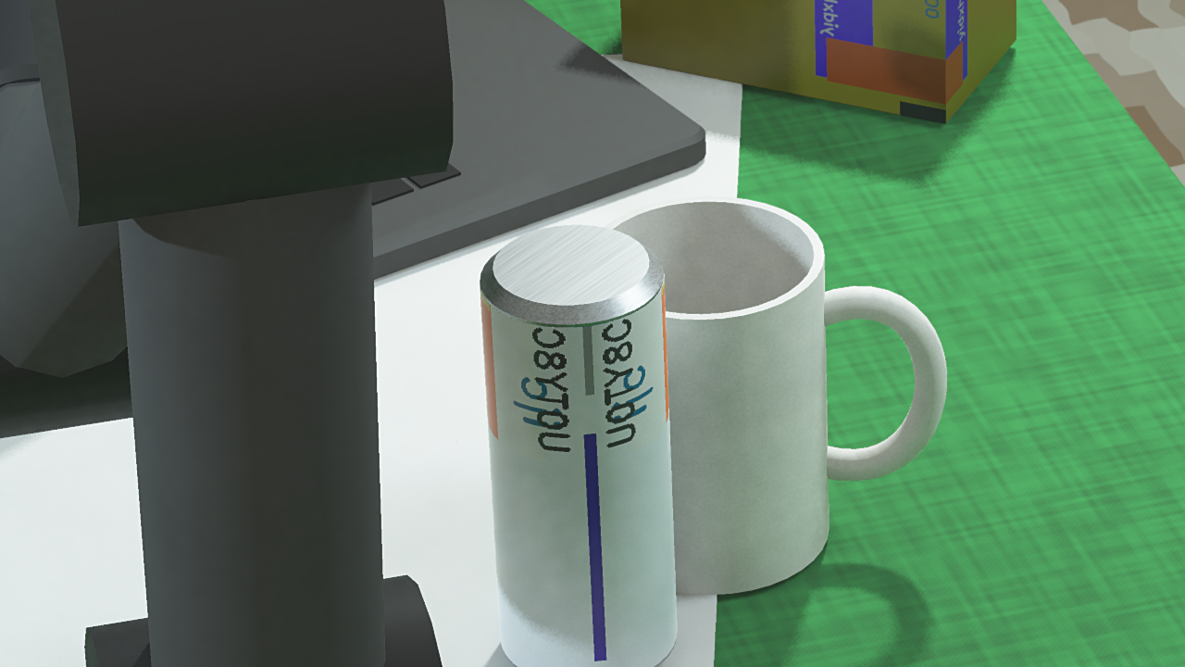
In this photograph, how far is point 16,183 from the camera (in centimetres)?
125.9

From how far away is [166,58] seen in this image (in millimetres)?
1114

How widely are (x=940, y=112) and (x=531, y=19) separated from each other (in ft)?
0.520

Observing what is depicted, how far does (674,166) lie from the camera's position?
1782mm

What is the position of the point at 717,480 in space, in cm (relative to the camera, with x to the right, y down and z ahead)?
(3.8, 4.4, 154.3)

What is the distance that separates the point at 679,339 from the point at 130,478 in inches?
8.36

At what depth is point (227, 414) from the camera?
1195 millimetres

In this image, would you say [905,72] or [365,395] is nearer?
[365,395]

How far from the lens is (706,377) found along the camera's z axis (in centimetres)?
152.4

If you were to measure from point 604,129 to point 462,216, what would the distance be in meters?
0.075

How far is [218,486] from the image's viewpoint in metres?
1.211

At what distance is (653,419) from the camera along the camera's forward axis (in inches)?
58.42

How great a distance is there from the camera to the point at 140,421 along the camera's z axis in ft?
3.997

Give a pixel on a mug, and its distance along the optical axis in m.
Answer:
(763,387), 1.531 m

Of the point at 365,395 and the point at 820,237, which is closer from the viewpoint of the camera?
the point at 365,395

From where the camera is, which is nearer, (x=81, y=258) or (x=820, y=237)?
(x=81, y=258)

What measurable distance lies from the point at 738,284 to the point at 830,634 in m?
0.115

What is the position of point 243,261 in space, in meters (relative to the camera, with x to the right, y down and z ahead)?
(-0.079, -0.016, 1.162)
